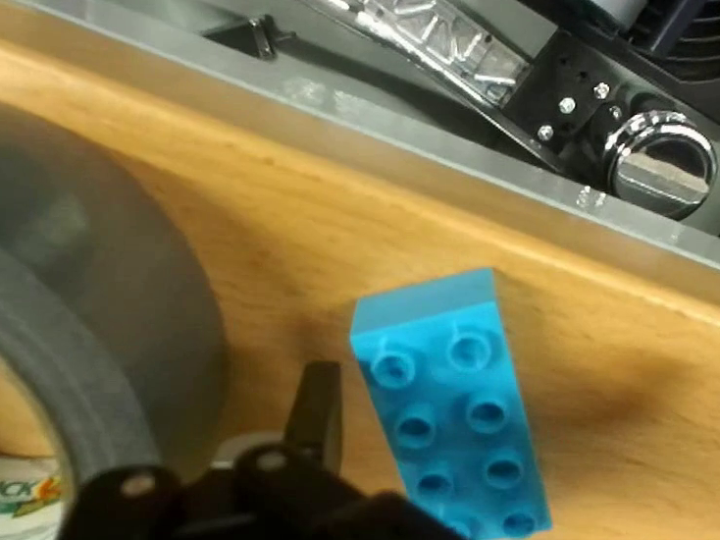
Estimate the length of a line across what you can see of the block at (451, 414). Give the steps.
Physical size ≈ 3.1 cm
Edges: (382, 431), (521, 398)
Apparent size = sqrt((521 - 382)^2 + (431 - 398)^2) = 143 px
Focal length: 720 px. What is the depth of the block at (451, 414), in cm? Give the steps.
Distance from the camera = focal length * physical size / apparent size = 720 * 3.1 / 143 = 15.6 cm
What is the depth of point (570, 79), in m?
0.273
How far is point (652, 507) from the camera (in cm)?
19.6
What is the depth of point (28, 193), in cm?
12.8
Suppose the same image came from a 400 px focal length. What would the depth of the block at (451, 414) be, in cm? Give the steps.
Distance from the camera = focal length * physical size / apparent size = 400 * 3.1 / 143 = 8.7 cm
